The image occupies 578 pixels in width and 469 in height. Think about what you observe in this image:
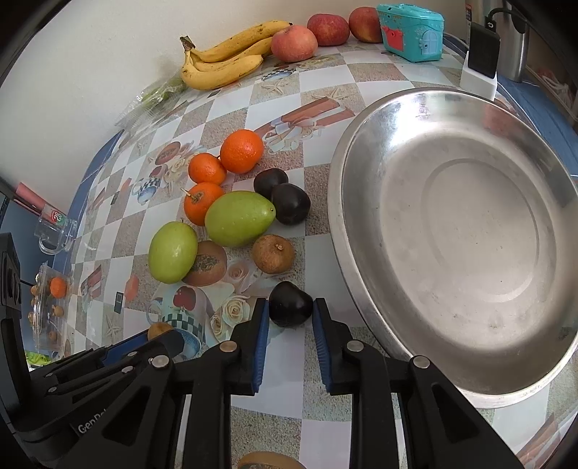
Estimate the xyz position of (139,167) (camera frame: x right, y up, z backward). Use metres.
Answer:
(-0.240, 0.130, -0.283)

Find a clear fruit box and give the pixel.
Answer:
[49, 307]

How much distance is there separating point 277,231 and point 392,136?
11.6 cm

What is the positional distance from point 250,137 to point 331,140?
0.223 ft

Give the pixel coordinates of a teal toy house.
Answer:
(412, 30)

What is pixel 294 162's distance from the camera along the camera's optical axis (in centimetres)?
17.5

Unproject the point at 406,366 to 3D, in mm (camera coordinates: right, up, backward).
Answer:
(46, -46, -68)

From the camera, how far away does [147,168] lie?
269 mm

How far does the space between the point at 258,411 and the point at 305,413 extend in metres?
0.032

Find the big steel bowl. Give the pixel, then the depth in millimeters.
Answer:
(455,237), 114 millimeters

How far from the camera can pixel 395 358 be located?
81mm

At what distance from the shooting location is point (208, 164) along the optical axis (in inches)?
6.57

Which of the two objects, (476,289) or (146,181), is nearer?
(476,289)

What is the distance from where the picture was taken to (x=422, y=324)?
102mm

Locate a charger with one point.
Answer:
(482, 61)

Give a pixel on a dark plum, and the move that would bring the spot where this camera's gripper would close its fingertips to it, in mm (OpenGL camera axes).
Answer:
[289,304], offset (0, 6, 11)

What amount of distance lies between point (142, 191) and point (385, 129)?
29.4cm

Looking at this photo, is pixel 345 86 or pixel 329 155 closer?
pixel 329 155

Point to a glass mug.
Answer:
(54, 231)

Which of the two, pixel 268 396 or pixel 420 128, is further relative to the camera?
pixel 420 128

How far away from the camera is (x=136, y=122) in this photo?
0.376m

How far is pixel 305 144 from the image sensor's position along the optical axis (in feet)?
0.586

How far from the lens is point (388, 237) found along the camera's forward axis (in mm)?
129
